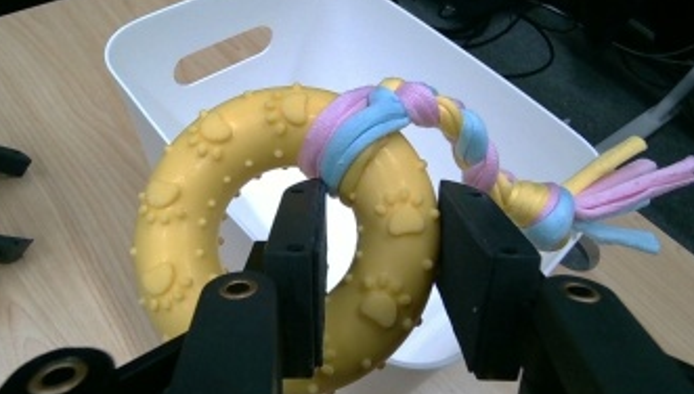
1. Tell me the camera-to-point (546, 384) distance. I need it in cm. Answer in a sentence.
The distance from the camera to point (546, 384) is 6.9 centimeters.
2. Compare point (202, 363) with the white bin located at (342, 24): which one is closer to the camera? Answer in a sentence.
Measured from the camera, the closer of point (202, 363) and the white bin located at (342, 24) is point (202, 363).
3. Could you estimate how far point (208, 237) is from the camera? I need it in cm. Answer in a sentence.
The range from the camera to point (208, 237) is 10.6 centimeters.
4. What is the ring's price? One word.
Unknown
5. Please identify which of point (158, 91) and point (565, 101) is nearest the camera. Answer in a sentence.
Comparing point (158, 91) with point (565, 101), the nearer to the camera is point (158, 91).
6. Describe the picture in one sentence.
A black gripper holds a yellow ring-shaped toy with raised paw prints and a braided pink, blue and yellow cloth tail above a white bin.
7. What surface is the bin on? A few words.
A light wooden table
